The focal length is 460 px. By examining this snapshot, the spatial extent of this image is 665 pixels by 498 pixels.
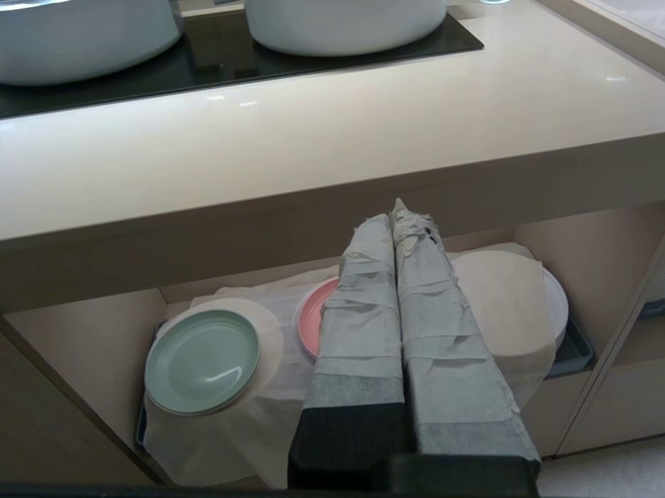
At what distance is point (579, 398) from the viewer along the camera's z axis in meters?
0.83

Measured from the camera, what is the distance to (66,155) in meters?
0.52

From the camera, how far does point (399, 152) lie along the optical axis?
443 mm

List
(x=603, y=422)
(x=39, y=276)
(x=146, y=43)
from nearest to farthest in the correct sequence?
(x=39, y=276) → (x=146, y=43) → (x=603, y=422)

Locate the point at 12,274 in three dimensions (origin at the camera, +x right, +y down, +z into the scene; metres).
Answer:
(-0.305, 0.024, 0.441)

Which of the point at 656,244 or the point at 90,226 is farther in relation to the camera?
the point at 656,244

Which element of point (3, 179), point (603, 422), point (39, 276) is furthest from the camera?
point (603, 422)

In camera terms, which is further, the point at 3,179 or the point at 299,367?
the point at 299,367

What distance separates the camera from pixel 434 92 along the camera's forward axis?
1.751ft

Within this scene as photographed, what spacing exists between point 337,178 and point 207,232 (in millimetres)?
134

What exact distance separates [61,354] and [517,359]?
671 mm

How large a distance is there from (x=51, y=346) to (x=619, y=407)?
39.81 inches

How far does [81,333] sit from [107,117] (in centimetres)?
29.8

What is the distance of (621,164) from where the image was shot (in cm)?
45.1

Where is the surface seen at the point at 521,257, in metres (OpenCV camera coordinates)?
(0.384, 0.018, 0.891)

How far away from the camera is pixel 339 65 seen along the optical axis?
62.4 centimetres

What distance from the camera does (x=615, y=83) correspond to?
1.659ft

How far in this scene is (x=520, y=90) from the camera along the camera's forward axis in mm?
518

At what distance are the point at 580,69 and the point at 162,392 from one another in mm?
765

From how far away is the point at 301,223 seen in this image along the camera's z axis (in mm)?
440

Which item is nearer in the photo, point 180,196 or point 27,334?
point 180,196

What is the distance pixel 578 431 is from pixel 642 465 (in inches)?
9.64

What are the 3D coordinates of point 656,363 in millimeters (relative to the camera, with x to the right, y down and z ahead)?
(594, 210, 785)
